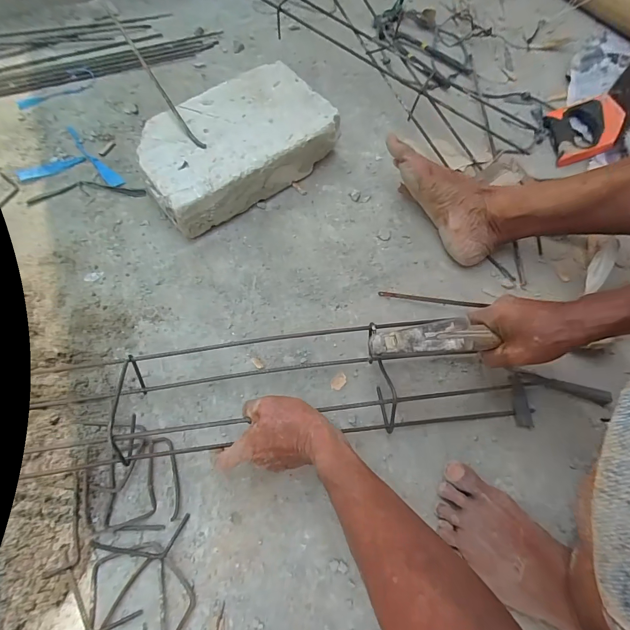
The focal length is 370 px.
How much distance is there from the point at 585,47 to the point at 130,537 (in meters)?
1.20

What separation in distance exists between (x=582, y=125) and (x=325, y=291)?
1.991 feet

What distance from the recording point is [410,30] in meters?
0.80

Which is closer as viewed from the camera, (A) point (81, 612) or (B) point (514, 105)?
(A) point (81, 612)

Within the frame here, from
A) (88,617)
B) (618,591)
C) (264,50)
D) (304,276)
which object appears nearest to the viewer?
(618,591)

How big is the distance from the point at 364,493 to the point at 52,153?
0.78m

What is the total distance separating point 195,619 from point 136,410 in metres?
0.24

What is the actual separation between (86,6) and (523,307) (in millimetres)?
1129

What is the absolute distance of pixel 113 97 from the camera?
2.417 ft

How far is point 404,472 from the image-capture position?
1.462 feet

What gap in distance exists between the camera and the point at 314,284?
0.55m

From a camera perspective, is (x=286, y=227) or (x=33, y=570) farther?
(x=286, y=227)

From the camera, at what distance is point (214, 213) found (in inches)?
22.13

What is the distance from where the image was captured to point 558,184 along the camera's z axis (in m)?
0.49

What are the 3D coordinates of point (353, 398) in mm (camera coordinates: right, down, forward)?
(50, 110, 481)

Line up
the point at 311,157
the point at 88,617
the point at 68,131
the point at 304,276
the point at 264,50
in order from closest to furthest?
the point at 88,617
the point at 304,276
the point at 311,157
the point at 68,131
the point at 264,50

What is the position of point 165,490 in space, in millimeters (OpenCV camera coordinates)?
(-178, 209, 435)

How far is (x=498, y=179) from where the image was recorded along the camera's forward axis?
619mm

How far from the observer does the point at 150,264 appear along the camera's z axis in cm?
56.8

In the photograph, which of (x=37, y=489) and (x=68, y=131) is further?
(x=68, y=131)

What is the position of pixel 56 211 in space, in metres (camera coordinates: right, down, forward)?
(-0.436, -0.175, 0.616)

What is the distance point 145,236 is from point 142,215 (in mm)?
45

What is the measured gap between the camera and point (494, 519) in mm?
393
